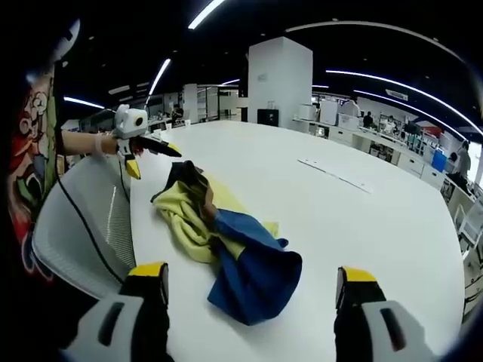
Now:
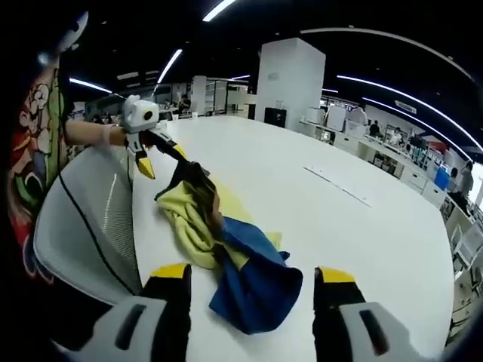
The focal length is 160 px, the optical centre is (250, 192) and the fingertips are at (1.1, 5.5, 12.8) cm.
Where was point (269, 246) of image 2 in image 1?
[265, 234]
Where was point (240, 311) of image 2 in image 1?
[239, 303]
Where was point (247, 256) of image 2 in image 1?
[244, 244]
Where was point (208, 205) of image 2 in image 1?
[202, 200]
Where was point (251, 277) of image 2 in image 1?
[249, 266]
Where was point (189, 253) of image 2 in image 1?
[186, 248]
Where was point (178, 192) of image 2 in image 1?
[173, 192]
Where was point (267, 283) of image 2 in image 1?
[265, 271]
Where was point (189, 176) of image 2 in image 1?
[183, 176]
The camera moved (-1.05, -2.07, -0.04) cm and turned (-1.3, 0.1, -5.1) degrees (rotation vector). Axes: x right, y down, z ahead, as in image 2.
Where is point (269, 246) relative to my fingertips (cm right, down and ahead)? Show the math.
Same point in image 1: (265, 234)
Lens distortion: too large to triangulate
Estimated depth ≈ 19.2 cm
Right of the camera ≈ 2.4 cm
Down from the camera ≈ 6.9 cm
Offset = (right, down, depth) - fingertips = (2.4, 6.9, 19.2) - (1.1, 5.5, 12.8) = (1.3, 1.4, 6.4) cm
Is that point where the fingertips would close? no
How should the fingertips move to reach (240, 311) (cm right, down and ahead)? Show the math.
Same point in image 1: (239, 303)
Lens distortion: too large to triangulate
Estimated depth ≈ 13.3 cm
Right of the camera ≈ -1.0 cm
Down from the camera ≈ 12.6 cm
Offset = (right, down, depth) - fingertips = (-1.0, 12.6, 13.3) - (1.1, 5.5, 12.8) = (-2.1, 7.1, 0.5) cm
Is that point where the fingertips would close? no
